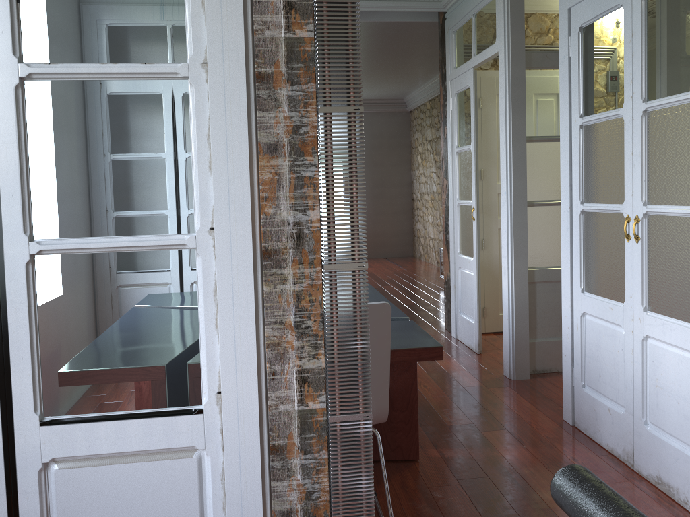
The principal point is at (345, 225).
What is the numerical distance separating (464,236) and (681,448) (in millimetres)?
2640

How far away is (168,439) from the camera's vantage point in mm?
1533

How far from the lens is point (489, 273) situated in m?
5.20

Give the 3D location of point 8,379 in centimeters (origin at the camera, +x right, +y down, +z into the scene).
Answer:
(-83, 38, 147)

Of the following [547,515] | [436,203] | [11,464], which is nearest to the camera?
[11,464]

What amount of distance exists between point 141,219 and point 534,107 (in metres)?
3.15

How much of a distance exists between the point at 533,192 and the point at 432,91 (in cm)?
590

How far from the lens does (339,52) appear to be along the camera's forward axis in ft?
4.91

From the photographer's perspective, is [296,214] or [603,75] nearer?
[296,214]

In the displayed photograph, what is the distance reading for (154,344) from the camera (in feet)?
5.03

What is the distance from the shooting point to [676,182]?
2.33 metres

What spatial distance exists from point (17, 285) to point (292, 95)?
2.70ft

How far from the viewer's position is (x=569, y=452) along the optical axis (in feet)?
9.39

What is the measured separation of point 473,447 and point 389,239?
8.57m

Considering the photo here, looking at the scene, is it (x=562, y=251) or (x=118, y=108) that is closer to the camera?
(x=118, y=108)

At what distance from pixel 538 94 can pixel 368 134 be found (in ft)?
24.3

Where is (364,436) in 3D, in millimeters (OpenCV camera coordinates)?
(50, 553, 1559)

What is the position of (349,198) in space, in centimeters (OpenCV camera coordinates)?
(1, -7, 152)

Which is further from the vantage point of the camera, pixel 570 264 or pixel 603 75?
pixel 570 264

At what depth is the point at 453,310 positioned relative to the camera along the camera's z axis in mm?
5110

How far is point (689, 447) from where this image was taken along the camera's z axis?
2319 mm

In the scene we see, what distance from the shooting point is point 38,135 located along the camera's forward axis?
1.47 m

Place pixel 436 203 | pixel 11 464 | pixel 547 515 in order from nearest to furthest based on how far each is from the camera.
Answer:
pixel 11 464 → pixel 547 515 → pixel 436 203
